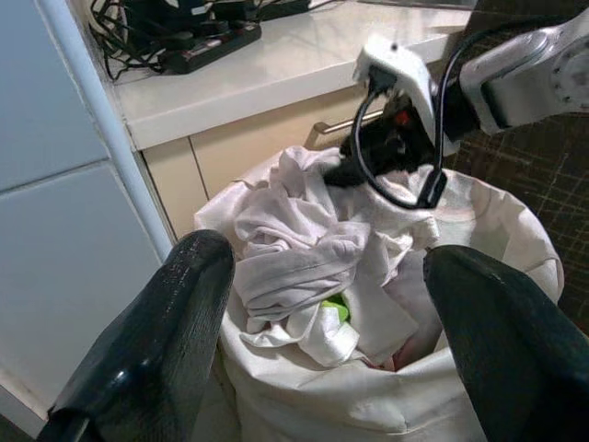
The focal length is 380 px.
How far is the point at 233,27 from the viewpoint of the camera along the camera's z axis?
0.70m

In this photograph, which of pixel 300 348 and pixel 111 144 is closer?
pixel 111 144

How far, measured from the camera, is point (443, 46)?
0.64 metres

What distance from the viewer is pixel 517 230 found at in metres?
0.34

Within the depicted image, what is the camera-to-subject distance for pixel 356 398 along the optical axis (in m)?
0.26

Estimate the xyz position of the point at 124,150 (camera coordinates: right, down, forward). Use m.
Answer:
(-0.108, -0.044, 0.233)

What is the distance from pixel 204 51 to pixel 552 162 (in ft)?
1.73

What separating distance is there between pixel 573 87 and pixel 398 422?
253 millimetres

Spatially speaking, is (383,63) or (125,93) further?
(125,93)

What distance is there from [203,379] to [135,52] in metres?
0.66

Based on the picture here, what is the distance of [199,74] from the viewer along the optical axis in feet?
1.85

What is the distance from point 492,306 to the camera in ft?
0.23

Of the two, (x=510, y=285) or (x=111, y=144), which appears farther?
(x=111, y=144)

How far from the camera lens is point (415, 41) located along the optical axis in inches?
24.07

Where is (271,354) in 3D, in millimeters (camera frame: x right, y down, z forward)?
(-20, 106, 295)

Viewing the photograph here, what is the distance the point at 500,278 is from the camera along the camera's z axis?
7.4 cm

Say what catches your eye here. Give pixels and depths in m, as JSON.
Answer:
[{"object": "clothes", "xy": [294, 259], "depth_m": 0.309}]

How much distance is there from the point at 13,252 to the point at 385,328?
28.4cm
